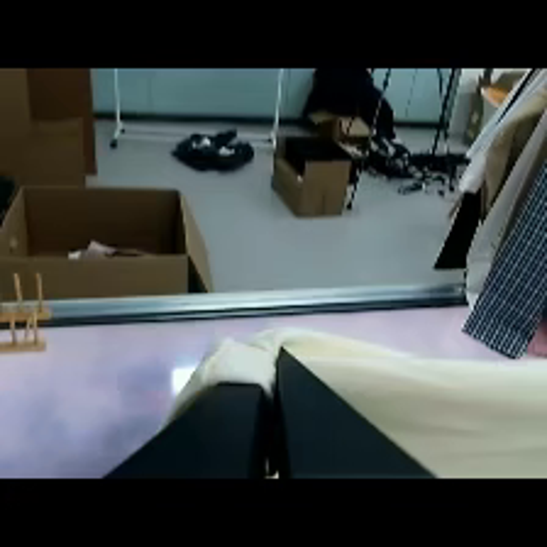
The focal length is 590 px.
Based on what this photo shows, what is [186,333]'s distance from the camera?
114.0 cm

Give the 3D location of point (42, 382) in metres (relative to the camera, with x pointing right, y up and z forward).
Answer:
(-0.359, -0.168, 0.991)

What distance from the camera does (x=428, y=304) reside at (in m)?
1.282

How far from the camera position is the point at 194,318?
3.863ft

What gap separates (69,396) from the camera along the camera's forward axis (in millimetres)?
970

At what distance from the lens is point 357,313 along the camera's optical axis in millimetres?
1237

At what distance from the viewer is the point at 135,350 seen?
1084 millimetres

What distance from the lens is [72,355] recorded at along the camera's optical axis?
41.55 inches

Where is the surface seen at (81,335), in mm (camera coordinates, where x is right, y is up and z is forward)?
(-326, -99, 1104)

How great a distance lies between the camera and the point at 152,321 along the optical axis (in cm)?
116.0

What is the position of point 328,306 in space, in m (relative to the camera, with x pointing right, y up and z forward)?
(0.153, -0.049, 1.223)

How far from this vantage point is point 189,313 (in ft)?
3.843
